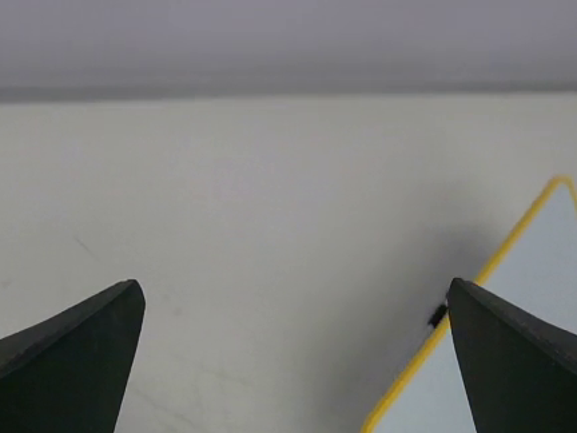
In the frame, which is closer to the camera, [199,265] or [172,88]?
[199,265]

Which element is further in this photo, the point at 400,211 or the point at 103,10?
the point at 400,211

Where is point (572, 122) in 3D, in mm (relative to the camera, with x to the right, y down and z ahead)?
(391, -129, 711)

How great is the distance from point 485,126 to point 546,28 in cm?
13.4

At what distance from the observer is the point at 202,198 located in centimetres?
58.5

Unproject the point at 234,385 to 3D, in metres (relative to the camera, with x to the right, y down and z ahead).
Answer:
(-0.051, 0.158, 0.488)

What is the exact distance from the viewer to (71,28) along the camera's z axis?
0.547 metres

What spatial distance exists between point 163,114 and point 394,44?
288mm

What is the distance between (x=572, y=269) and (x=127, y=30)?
49.9 centimetres

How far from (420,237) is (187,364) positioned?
0.287 metres

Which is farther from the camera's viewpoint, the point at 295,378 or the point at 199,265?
the point at 199,265

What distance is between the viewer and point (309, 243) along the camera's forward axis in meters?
0.570

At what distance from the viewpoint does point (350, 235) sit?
0.580 metres

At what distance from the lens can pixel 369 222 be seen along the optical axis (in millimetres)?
591

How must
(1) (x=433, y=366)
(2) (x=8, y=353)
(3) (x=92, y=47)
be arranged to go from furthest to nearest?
(3) (x=92, y=47)
(1) (x=433, y=366)
(2) (x=8, y=353)

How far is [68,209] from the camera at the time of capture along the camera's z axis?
0.562m

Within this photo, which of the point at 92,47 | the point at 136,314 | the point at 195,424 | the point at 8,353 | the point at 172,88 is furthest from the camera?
the point at 172,88

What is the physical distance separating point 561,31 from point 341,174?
0.327m

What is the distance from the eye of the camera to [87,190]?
575 mm

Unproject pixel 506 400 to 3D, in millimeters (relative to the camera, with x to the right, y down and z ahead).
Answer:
(45, 38, 106)

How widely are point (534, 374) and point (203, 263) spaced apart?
1.546 ft

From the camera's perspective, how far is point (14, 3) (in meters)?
0.513

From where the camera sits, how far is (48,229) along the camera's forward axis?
0.548 metres
